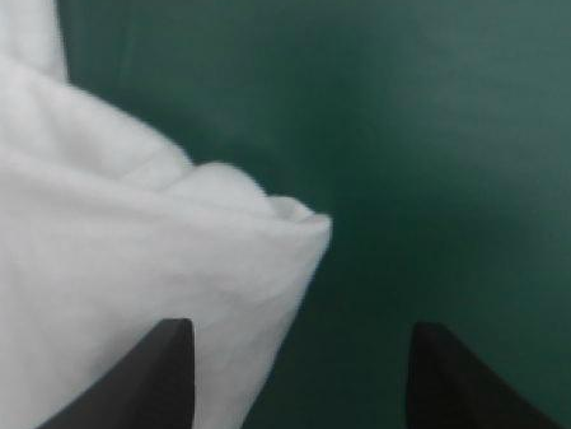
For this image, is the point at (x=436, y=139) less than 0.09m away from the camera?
no
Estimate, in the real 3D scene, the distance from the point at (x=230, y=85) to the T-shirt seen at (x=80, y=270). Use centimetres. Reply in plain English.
The Euclidean distance from the point at (x=230, y=85) to the T-shirt seen at (x=80, y=270) measures 5.4cm.
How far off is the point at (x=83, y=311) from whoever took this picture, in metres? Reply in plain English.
From where the picture was taken, the point at (x=83, y=311) is about 0.146m away.
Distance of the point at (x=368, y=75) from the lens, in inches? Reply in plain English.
The camera is separated from the point at (x=368, y=75) by 5.5in.
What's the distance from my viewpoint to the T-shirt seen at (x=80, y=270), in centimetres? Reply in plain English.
Measured from the camera, the T-shirt seen at (x=80, y=270) is 14.4cm away.
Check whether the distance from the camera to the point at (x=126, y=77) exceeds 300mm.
no
